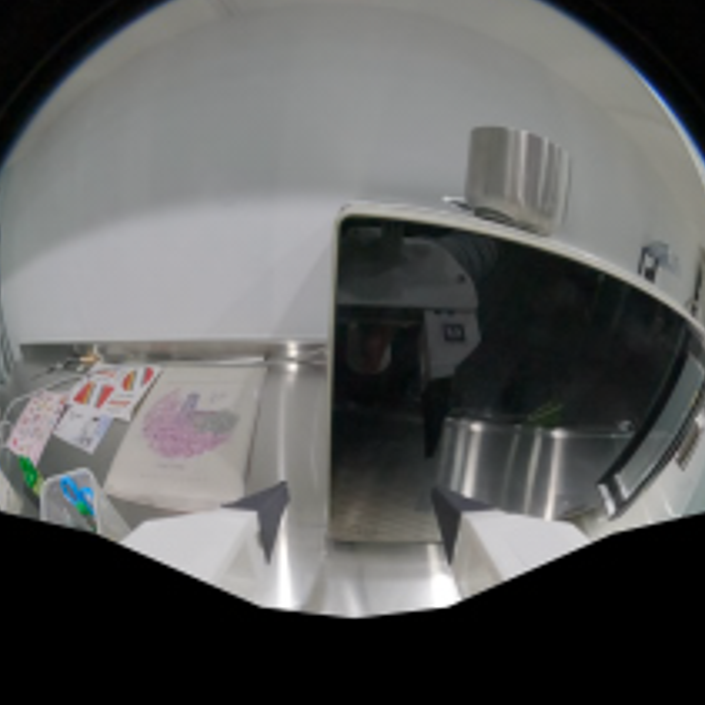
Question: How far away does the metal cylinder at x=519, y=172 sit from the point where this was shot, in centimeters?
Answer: 10.3 centimeters.

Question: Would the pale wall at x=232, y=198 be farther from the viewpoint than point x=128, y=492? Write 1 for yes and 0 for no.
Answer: 1

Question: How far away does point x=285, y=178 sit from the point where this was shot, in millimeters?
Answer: 387 millimeters.

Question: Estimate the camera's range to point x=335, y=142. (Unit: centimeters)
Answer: 36.2 centimeters.

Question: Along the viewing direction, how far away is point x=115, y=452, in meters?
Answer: 0.300 meters.

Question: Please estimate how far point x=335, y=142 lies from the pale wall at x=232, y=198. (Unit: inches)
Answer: 7.3 inches.

